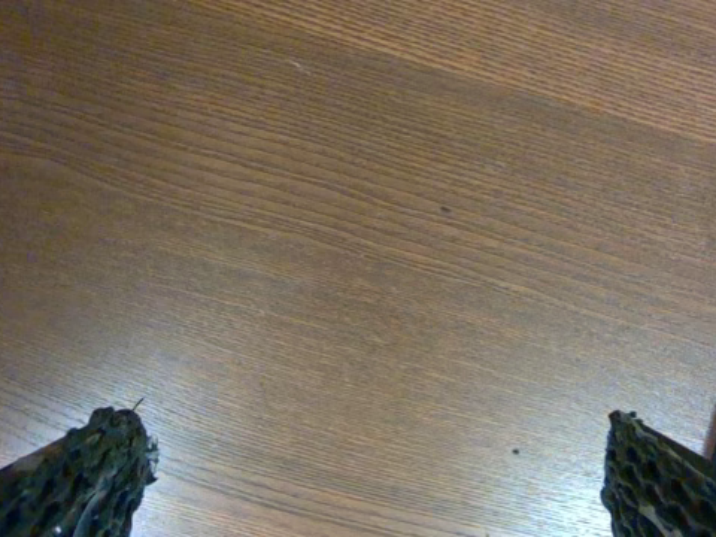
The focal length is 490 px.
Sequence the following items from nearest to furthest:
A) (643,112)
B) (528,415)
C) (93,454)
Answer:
(93,454) → (643,112) → (528,415)

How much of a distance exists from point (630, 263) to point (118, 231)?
285mm

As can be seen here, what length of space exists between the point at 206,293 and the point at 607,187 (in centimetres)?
22.9

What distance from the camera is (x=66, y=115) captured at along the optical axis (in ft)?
0.901

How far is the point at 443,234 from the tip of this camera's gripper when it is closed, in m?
0.181

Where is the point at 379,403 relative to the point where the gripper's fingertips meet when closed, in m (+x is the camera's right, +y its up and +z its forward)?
(0.008, -0.044, 0.185)

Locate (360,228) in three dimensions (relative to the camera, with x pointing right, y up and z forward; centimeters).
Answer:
(0.2, 2.2, 26.7)

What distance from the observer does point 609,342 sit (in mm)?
262

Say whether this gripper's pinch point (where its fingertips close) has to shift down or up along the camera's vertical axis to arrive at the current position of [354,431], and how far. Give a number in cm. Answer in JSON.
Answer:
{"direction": "down", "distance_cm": 6.2}

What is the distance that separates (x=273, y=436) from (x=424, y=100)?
0.209 m

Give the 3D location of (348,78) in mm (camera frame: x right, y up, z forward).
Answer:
(-5, 100, 256)

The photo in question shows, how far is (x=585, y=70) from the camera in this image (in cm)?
24.3

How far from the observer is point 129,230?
280 mm

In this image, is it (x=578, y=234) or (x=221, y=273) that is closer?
(x=578, y=234)

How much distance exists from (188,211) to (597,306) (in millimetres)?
233

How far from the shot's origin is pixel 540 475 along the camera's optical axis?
0.908 ft

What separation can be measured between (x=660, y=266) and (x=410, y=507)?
0.655ft

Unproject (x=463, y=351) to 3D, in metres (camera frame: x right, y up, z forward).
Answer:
(0.060, -0.047, 0.271)

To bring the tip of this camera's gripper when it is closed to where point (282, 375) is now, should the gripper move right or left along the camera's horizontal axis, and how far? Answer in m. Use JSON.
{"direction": "left", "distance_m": 0.048}

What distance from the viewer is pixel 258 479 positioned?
29.5 centimetres

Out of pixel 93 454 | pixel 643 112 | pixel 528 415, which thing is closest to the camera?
pixel 93 454

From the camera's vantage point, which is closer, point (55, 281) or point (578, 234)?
point (578, 234)

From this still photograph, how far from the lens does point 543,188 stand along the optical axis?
0.254 meters

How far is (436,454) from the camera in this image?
281 millimetres

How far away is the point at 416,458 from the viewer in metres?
0.283

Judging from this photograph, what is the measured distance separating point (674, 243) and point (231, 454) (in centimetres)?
28.0

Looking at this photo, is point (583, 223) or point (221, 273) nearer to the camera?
point (583, 223)
